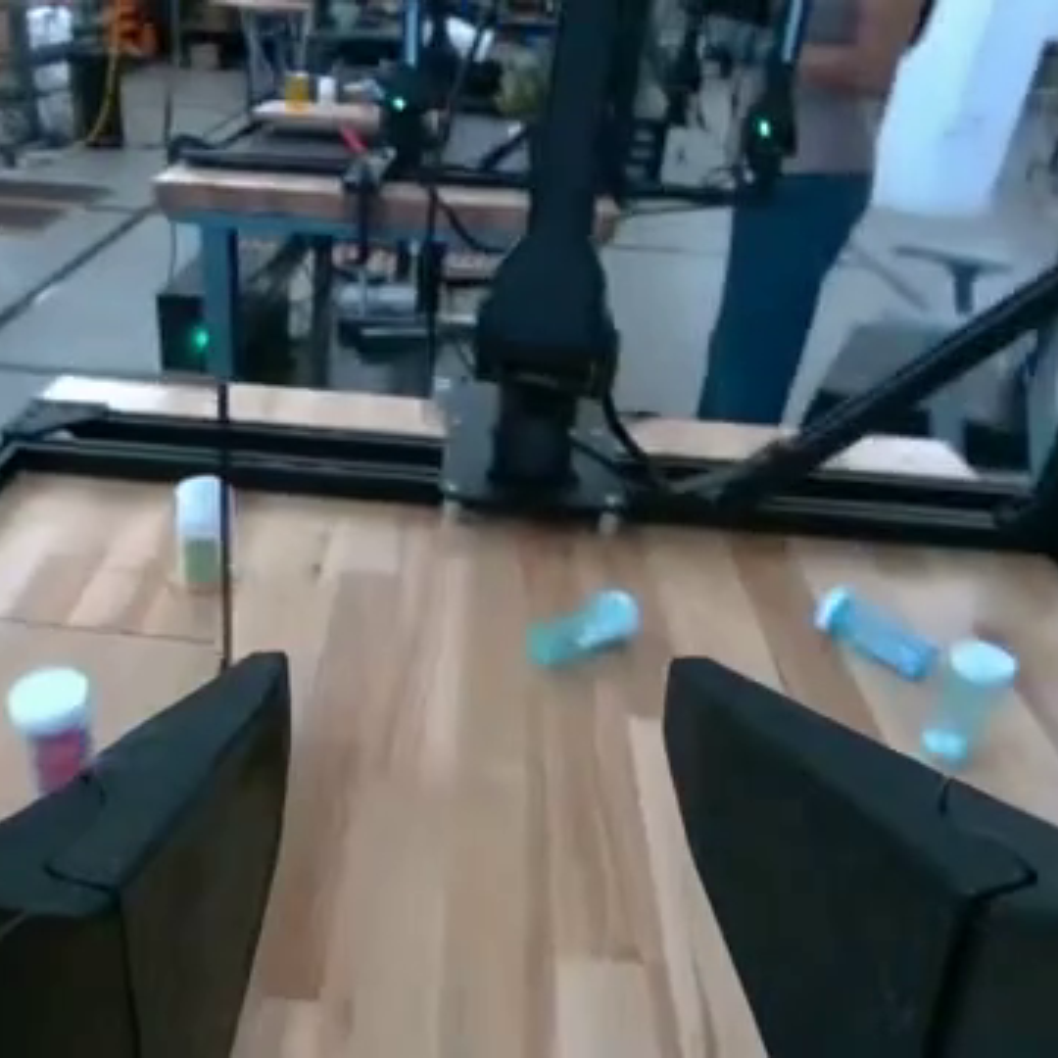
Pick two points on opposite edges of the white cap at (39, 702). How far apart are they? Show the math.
Physical size ≈ 2.8 cm
Endpoints: (7, 702), (89, 702)
Size in pixels = 89 - 7 = 82 px
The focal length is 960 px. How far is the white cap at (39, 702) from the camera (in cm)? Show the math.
Depth = focal length * physical size / size in pixels = 960 * 2.8 / 82 = 32.8 cm
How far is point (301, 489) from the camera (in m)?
0.674
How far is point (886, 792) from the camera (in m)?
0.073
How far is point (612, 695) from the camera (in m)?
0.502
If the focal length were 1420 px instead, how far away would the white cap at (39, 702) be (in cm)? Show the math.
Depth = focal length * physical size / size in pixels = 1420 * 2.8 / 82 = 48.5 cm
